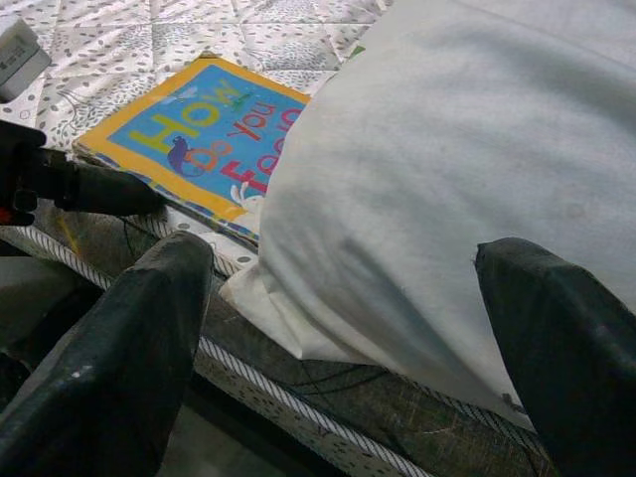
| the spot at 82,209 depth beyond the spot at 596,434 | 18 centimetres |
| the book seen at 199,139-the spot at 594,217 closer to camera | The spot at 594,217 |
| farther from camera (the spot at 47,240 vs the spot at 579,120) | The spot at 47,240 |
| range the spot at 505,22 to the book seen at 199,139 | 24 centimetres |
| distance from camera to the spot at 551,235 | 14 centimetres |
| the spot at 505,22 z distance from camera | 18 centimetres |
| line length the spot at 551,235 to the spot at 579,120 | 4 centimetres |
